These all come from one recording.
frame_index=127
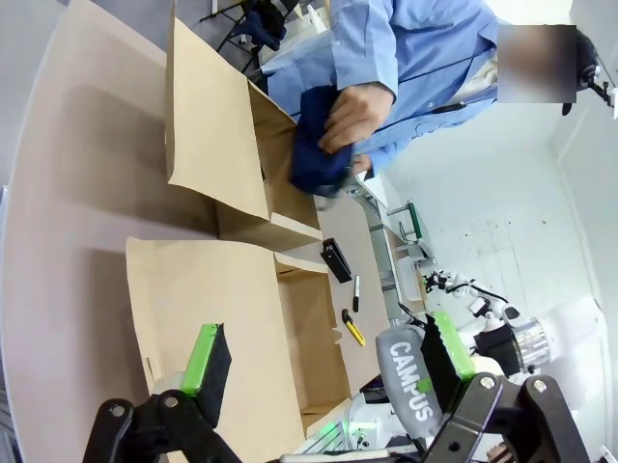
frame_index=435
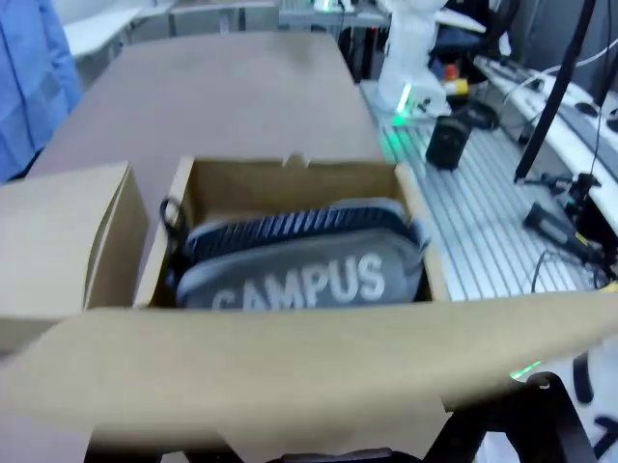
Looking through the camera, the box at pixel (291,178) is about 15.2 in away.
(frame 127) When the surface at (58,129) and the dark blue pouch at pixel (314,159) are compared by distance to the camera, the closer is the surface at (58,129).
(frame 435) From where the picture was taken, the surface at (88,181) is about 11.9 in away.
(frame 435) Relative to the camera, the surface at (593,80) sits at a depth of 53.5 in.
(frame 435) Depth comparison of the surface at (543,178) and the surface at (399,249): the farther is the surface at (543,178).
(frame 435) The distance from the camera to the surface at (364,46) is 77.6 in.
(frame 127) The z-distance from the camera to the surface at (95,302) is 11.2 in.
